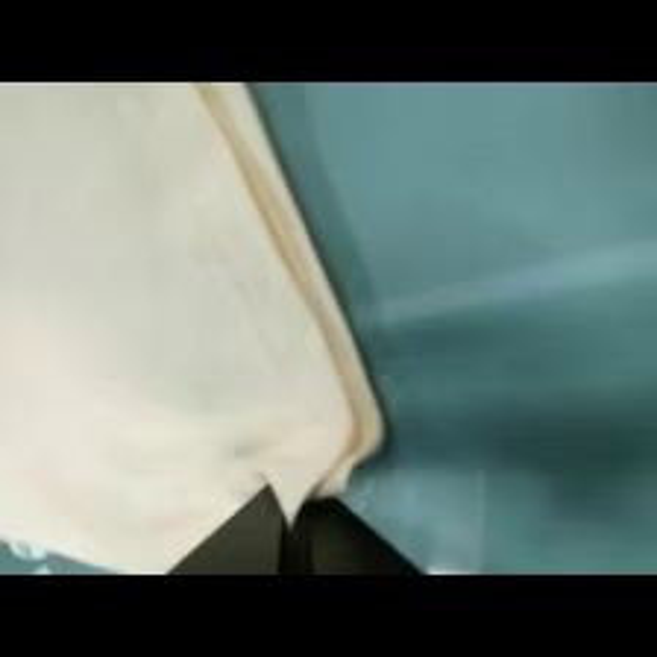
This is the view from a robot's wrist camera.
Q1. Find the depth of the point at (479, 142). Answer in centimetres. Reply in plain English.
A1. Measured from the camera, the point at (479, 142) is 11.3 centimeters away.

Q2. From where this photo was taken, how far away is the point at (532, 353)? Answer in centimetres. Reply in plain English.
A2. In this image, the depth of the point at (532, 353) is roughly 13.3 centimeters.

Q3. Tell me if the point at (447, 162) is beyond 19 centimeters from the camera. Answer yes or no.
A3. No.

